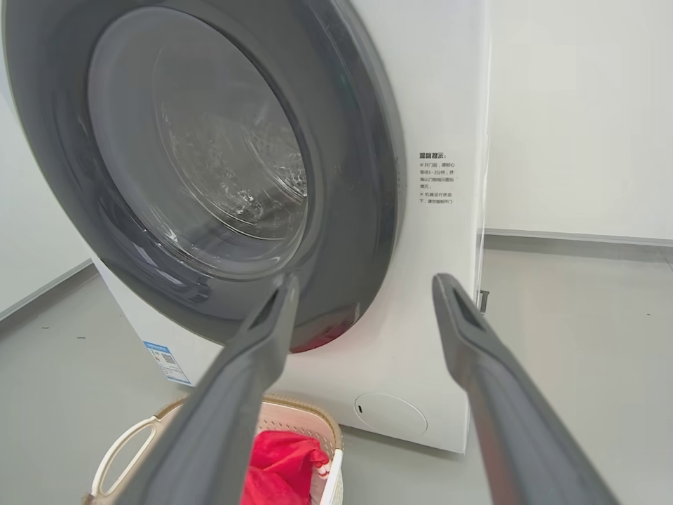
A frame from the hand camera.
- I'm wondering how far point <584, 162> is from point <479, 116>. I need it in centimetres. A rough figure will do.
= 70
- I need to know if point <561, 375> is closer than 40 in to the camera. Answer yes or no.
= yes
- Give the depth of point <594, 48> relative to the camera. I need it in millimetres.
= 686
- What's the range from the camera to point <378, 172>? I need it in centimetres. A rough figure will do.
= 28
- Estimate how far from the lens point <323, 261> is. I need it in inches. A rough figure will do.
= 14
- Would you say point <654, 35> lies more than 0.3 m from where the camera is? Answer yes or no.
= yes
